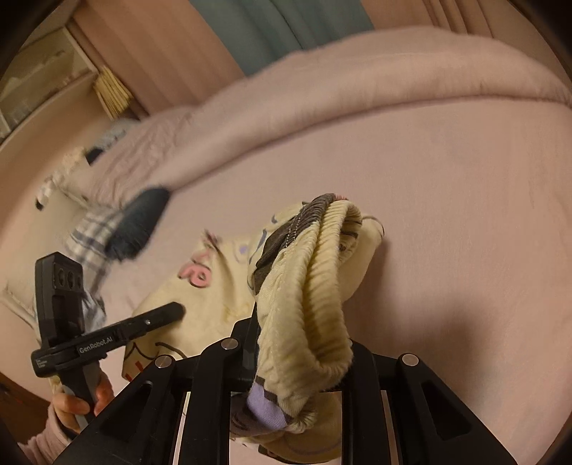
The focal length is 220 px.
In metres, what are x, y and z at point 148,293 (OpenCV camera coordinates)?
(-0.246, 0.088, 0.346)

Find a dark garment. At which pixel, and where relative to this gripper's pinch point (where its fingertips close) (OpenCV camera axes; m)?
[139, 222], offset (-0.416, -0.102, 0.416)

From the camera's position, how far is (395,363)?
71 mm

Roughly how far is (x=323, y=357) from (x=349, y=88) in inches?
17.92

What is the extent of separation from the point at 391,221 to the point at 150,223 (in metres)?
0.629

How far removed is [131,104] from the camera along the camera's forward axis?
1.135 m

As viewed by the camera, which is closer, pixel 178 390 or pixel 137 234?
pixel 178 390

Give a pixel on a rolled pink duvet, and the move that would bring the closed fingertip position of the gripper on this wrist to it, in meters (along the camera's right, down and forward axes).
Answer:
(358,82), offset (0.141, -0.351, 0.203)

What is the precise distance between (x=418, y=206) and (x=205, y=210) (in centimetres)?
36.1

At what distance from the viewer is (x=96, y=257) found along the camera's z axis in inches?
24.87

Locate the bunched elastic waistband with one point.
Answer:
[311, 283]

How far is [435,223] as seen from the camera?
166 mm

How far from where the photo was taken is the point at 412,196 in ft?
0.640

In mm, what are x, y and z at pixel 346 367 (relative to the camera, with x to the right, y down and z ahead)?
(20, 40, 63)

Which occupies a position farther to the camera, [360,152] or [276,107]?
[276,107]

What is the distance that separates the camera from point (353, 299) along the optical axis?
169 mm

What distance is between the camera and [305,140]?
15.24 inches

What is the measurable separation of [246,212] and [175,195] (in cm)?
42.1

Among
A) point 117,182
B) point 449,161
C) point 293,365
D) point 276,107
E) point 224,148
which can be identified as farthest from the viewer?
point 117,182

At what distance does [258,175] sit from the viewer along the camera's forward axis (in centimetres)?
38.8
